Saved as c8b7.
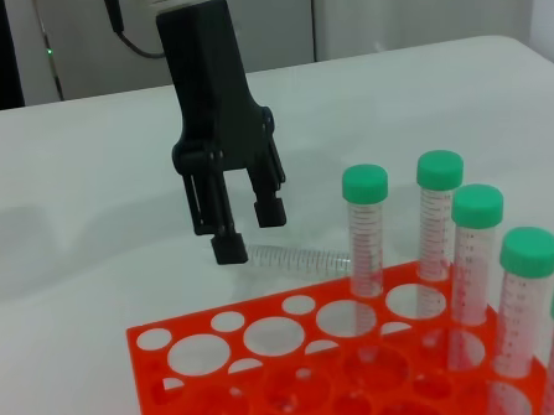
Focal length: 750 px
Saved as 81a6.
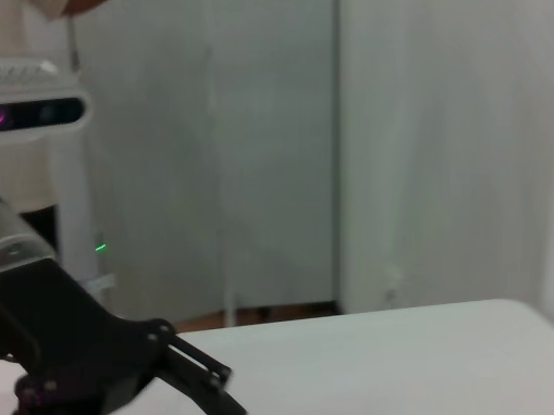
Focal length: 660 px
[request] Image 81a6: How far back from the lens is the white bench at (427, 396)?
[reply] About 59.0 cm.
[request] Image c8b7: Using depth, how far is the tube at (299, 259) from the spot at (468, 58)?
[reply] Approximately 40.1 cm.
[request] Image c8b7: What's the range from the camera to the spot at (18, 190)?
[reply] Roughly 62.4 cm from the viewpoint.
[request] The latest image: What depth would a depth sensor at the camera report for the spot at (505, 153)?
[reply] Around 91.9 cm.
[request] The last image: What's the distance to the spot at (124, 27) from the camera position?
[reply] Its depth is about 159.2 cm.
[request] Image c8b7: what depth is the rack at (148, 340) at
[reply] Looks like 38.9 cm.
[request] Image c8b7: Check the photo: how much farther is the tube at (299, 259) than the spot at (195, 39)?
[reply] Around 12.3 cm, I think.
